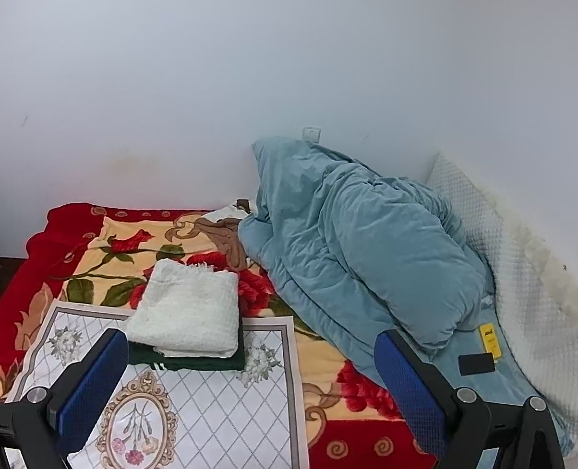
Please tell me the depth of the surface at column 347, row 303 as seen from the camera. 85.5 cm
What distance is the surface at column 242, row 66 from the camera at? 107.1 cm
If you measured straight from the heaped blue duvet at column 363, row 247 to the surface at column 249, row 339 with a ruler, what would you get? 44.1 cm
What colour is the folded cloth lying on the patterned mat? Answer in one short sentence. The folded cloth is white.
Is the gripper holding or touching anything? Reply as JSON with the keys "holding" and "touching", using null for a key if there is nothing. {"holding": null, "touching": null}
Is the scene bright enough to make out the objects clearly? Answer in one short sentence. Yes, the scene is lit well enough to make out the objects clearly.
